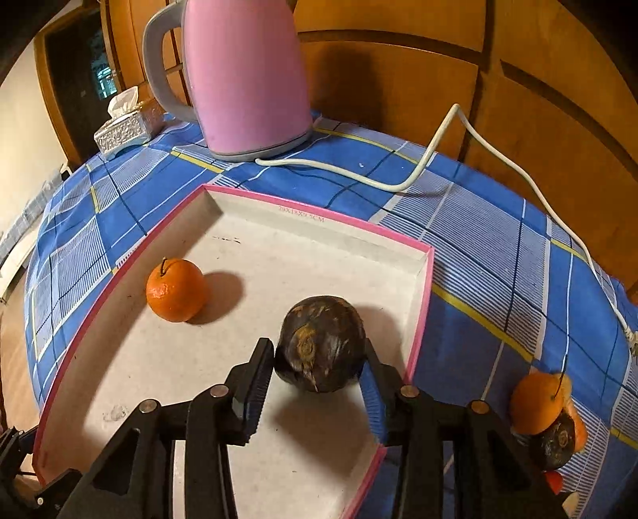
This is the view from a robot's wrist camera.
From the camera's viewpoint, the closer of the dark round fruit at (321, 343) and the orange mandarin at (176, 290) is the dark round fruit.
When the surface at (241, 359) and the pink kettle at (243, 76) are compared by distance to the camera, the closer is the surface at (241, 359).
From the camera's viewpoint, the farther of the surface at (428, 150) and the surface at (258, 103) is the surface at (258, 103).
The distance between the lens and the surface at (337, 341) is 4 inches.
